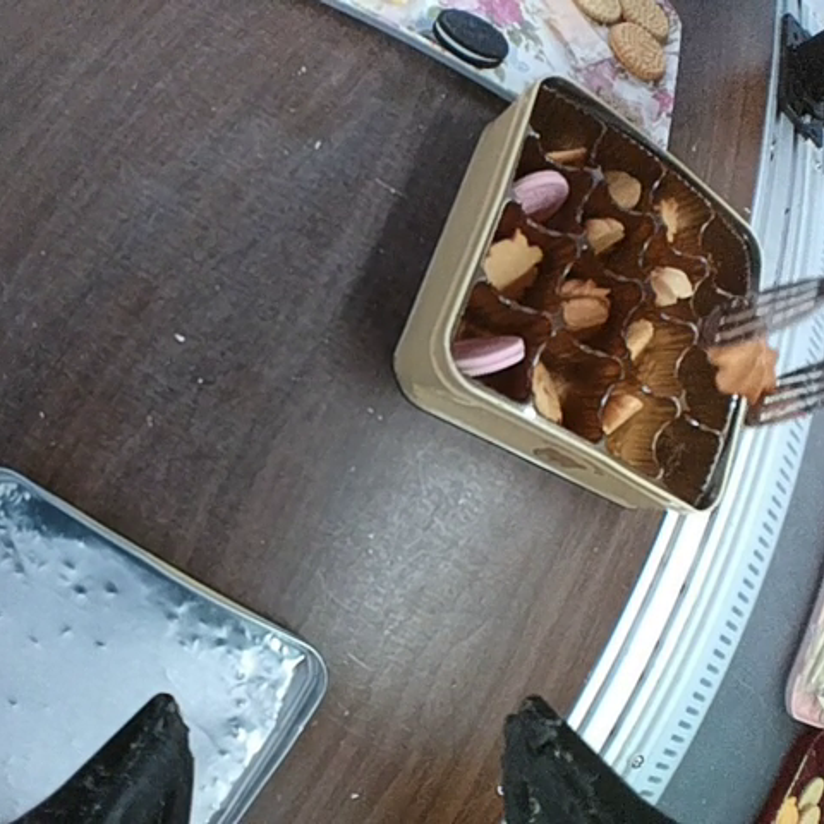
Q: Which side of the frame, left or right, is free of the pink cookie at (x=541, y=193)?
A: left
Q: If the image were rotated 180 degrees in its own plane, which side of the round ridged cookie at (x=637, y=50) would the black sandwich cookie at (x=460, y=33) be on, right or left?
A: right
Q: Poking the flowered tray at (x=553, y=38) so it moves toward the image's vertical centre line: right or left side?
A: right
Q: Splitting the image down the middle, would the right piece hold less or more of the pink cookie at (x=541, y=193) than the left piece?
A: more
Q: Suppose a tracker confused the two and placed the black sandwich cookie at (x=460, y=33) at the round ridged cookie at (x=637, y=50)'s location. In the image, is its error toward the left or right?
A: right
